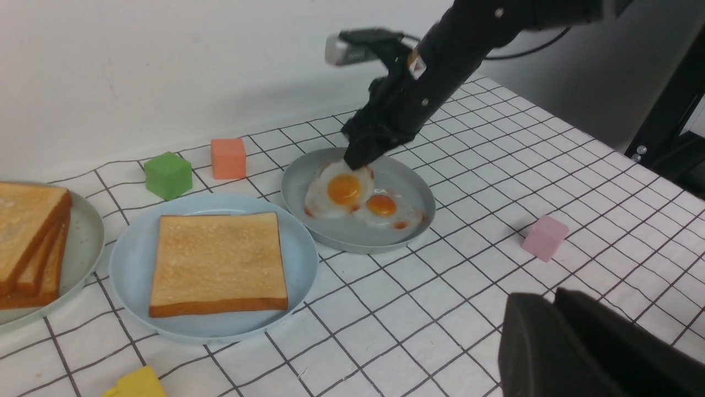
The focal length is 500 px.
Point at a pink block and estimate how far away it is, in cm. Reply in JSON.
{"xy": [549, 230], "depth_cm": 60.9}
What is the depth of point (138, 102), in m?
0.586
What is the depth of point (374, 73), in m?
0.824
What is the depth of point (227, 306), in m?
0.448
